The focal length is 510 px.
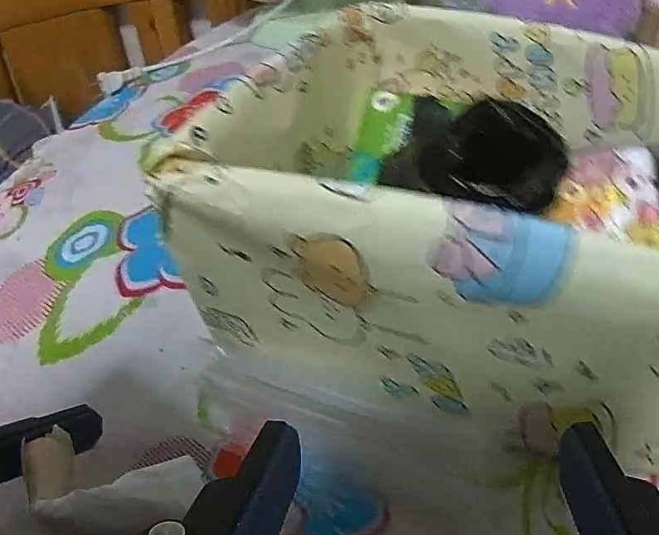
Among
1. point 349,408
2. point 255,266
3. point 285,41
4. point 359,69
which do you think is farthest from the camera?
point 285,41

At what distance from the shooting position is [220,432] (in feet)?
0.604

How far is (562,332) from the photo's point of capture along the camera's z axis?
0.108 meters

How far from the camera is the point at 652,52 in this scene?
178 millimetres

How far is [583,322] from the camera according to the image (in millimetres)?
103

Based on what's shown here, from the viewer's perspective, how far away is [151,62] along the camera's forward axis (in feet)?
2.427

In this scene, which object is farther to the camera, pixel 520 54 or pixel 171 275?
pixel 171 275

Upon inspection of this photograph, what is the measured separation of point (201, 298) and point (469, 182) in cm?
9.4

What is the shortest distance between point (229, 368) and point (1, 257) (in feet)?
0.648

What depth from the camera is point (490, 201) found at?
0.103 metres

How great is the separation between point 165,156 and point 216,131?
0.083ft

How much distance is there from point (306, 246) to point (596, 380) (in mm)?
80

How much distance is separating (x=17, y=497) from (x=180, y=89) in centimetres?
34.5

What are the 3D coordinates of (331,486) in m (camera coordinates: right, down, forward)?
(-0.001, 0.074, 0.164)

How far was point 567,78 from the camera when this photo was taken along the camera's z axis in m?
0.202

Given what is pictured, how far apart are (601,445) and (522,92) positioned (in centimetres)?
17.5

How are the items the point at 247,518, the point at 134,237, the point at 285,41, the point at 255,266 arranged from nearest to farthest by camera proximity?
1. the point at 247,518
2. the point at 255,266
3. the point at 134,237
4. the point at 285,41

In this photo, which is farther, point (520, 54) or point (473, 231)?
point (520, 54)

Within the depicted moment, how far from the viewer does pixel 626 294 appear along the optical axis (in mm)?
93

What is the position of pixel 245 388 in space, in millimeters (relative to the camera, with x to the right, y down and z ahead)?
(-34, 47, 197)

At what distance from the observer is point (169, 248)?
147mm

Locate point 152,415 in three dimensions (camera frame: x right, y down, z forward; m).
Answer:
(-0.073, 0.057, 0.193)

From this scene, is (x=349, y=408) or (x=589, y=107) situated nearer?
(x=349, y=408)
